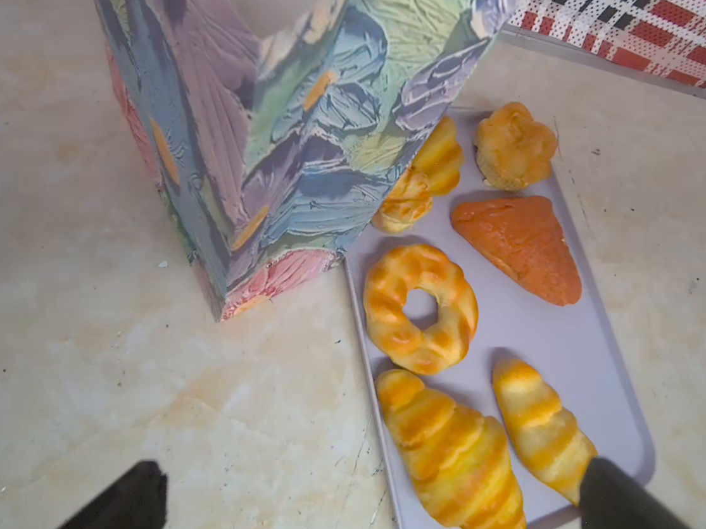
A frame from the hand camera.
forward distance from fingertips along the gripper's axis to the lilac tray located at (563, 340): 27.4 centimetres.
the bread located at (512, 227) from gripper fingertips: 34.2 centimetres.
the croissant located at (449, 441) depth: 30.8 centimetres.
the lilac tray sideways distance from gripper: Right 19.3 centimetres.
